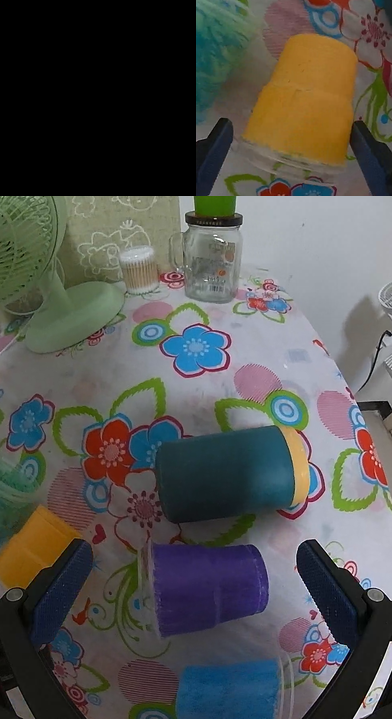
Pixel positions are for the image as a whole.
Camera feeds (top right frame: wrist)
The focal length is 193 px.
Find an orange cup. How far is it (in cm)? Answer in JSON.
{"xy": [304, 99], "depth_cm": 9.7}
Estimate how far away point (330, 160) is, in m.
0.090
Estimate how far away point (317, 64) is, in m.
0.108
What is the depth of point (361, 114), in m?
0.160
